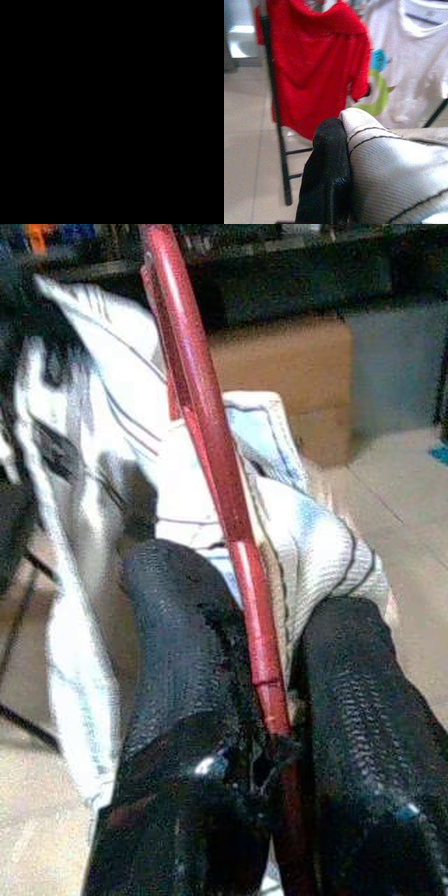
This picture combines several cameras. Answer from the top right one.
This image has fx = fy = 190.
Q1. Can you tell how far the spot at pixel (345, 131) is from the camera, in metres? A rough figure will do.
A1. 0.08m.

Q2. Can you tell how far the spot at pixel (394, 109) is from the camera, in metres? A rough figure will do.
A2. 0.84m.

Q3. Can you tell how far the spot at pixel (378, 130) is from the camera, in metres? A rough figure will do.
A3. 0.07m.

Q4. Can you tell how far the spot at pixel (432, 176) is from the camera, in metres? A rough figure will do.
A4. 0.07m.

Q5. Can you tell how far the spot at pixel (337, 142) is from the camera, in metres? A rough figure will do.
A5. 0.07m.

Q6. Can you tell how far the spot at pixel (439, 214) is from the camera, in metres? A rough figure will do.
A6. 0.07m.

